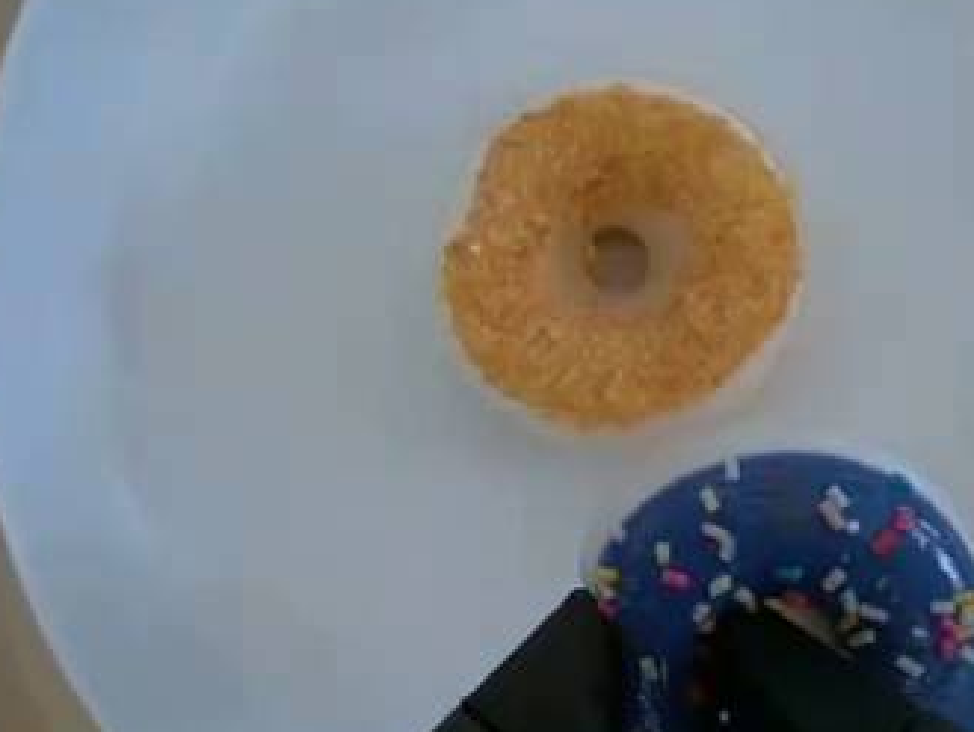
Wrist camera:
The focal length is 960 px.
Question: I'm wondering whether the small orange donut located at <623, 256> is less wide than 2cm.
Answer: no

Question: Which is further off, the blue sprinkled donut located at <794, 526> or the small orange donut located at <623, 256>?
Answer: the small orange donut

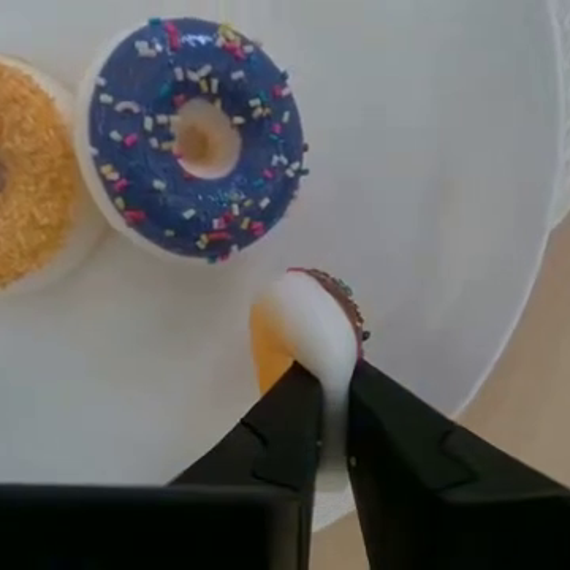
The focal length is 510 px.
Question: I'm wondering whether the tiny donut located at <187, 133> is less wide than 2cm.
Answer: no

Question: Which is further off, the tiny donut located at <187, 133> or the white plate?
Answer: the white plate

